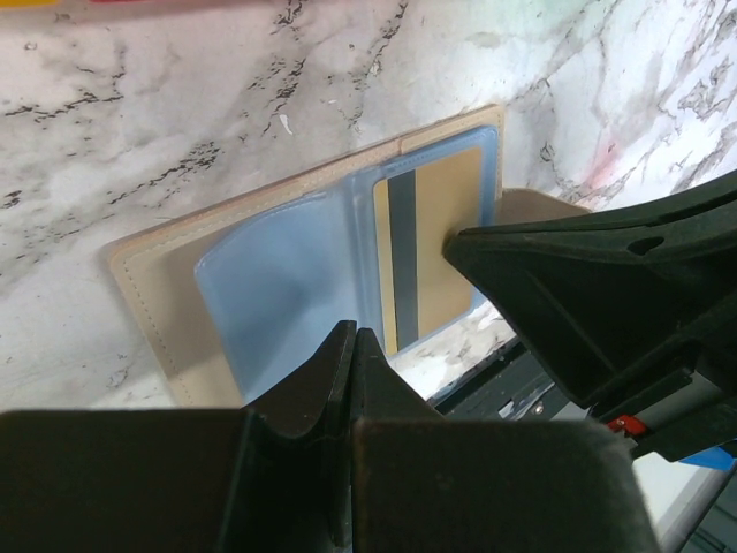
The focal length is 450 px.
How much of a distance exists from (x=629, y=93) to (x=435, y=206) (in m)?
0.159

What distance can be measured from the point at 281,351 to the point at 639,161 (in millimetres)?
273

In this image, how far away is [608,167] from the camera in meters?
0.278

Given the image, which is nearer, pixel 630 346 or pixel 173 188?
pixel 173 188

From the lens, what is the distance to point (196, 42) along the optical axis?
0.365ft

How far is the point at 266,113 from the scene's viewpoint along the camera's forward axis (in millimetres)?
130

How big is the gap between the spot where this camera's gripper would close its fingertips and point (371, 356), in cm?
3.7

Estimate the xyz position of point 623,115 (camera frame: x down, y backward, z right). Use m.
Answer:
(-0.097, -0.260, 0.147)

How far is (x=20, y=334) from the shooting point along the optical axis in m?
0.115

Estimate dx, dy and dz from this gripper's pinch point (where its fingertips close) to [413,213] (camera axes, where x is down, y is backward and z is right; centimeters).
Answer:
(-4.6, -2.9, 2.3)

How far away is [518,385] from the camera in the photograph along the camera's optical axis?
343mm

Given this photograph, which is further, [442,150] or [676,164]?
[676,164]

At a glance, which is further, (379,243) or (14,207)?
(379,243)

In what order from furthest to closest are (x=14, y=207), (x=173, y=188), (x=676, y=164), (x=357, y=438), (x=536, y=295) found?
(x=676, y=164) > (x=536, y=295) > (x=173, y=188) > (x=14, y=207) > (x=357, y=438)

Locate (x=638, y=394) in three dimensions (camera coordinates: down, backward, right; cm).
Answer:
(3.4, -13.5, 8.1)

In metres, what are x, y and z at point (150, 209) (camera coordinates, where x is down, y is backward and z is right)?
(-0.020, -0.121, -0.060)

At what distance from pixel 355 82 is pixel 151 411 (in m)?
0.132

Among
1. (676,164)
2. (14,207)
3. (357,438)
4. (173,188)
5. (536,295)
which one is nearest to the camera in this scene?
(357,438)

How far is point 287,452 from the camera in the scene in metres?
0.044

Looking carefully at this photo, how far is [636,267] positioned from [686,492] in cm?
283.4

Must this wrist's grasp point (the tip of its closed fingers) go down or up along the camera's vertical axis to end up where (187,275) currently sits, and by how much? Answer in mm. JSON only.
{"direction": "up", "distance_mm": 21}

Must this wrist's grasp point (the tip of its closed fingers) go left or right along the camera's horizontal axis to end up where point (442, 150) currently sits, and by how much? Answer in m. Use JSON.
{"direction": "right", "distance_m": 0.034}

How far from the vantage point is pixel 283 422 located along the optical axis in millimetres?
73

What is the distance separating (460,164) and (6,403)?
16.9 cm

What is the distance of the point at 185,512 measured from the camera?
3.0 cm

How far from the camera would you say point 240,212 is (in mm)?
135

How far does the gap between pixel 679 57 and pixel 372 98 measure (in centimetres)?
23.6
